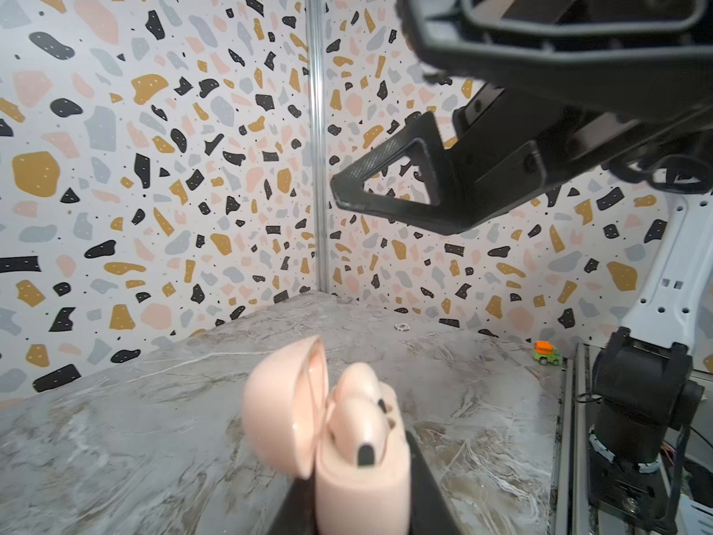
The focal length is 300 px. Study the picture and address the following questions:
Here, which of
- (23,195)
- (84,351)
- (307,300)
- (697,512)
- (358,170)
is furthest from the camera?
(307,300)

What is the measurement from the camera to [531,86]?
75 millimetres

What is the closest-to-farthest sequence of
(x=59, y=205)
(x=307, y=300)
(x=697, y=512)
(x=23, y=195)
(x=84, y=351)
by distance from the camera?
(x=697, y=512) → (x=23, y=195) → (x=59, y=205) → (x=84, y=351) → (x=307, y=300)

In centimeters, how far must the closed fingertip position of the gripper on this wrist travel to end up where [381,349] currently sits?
55.2

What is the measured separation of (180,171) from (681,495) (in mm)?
918

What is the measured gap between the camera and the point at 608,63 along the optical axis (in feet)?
0.233

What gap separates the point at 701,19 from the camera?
70 millimetres

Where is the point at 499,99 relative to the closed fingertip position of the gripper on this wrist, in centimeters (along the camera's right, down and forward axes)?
(6.9, -13.2, 5.8)

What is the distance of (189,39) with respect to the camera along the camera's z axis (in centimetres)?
63.8

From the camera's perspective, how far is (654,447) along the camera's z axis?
33.1 centimetres

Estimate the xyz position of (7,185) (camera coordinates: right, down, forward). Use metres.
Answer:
(-0.521, -0.114, 0.463)

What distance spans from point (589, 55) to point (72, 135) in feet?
2.308

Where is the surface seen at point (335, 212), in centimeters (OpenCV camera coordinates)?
(-6.8, -16.3, 98.8)

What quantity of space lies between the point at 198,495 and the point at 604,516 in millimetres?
442

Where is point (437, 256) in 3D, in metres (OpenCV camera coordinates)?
(0.219, -0.026, 0.814)

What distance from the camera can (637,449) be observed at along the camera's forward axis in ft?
1.103

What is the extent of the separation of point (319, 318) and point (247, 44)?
0.637 meters

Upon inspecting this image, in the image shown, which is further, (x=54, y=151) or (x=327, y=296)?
(x=327, y=296)

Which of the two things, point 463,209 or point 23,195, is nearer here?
point 463,209

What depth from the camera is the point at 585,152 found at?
12.3 centimetres

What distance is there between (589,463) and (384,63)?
88.2 centimetres

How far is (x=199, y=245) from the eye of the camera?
0.708 metres

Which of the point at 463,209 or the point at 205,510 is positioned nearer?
the point at 463,209

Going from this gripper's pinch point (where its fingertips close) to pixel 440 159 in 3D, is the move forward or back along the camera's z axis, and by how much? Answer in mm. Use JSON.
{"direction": "forward", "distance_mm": 84}

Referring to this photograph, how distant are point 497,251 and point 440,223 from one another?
24.80 inches

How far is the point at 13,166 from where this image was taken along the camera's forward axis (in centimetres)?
46.5

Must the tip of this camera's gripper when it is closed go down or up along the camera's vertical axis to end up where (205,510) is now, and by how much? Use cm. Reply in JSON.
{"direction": "down", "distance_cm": 18.6}
